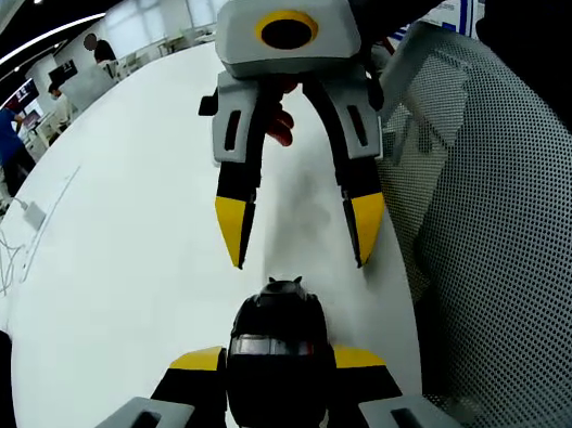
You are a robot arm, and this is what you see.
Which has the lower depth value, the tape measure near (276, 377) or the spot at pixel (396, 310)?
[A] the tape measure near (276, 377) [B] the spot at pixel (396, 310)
A
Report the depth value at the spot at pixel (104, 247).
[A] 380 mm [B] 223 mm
B
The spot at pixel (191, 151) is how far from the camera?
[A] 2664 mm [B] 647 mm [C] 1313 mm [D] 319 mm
D
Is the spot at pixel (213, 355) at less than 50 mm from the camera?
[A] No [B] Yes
A
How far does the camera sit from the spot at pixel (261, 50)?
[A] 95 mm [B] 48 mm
A
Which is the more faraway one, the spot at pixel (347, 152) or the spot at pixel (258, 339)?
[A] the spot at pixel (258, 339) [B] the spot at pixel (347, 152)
B
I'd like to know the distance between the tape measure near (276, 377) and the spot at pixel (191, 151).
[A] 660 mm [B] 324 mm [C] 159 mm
B
